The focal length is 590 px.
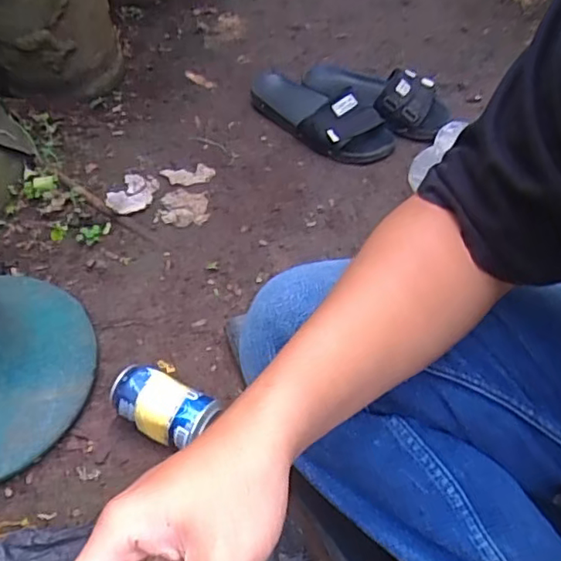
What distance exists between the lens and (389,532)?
44.7 centimetres

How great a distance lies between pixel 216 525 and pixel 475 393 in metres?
0.253

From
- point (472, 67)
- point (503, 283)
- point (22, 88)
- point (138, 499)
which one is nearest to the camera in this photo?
point (138, 499)

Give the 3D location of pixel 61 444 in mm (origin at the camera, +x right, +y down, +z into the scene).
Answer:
(-244, 183, 653)

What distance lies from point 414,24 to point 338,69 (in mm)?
263

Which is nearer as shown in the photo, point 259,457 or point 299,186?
point 259,457

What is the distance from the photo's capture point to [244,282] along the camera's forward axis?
0.792 metres

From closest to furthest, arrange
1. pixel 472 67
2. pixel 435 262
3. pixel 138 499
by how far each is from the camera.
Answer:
pixel 138 499
pixel 435 262
pixel 472 67

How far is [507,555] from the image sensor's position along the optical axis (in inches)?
17.22

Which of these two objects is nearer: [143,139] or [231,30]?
[143,139]

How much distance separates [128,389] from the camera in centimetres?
62.9

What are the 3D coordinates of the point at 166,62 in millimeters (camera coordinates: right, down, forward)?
(-222, -425, 1141)

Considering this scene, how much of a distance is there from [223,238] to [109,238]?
16.5 centimetres

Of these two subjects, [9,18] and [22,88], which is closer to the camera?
[9,18]

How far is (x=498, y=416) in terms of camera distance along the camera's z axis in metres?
0.453

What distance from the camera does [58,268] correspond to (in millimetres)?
813

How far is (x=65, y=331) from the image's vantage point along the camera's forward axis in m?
0.712

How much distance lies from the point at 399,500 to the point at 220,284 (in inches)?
16.67

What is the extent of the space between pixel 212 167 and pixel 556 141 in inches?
27.36

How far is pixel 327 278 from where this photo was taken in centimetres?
45.1

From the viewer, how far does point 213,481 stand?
0.905 feet

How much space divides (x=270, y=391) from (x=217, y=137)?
2.481ft

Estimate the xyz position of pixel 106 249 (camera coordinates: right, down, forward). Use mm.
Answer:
(-249, -45, 836)
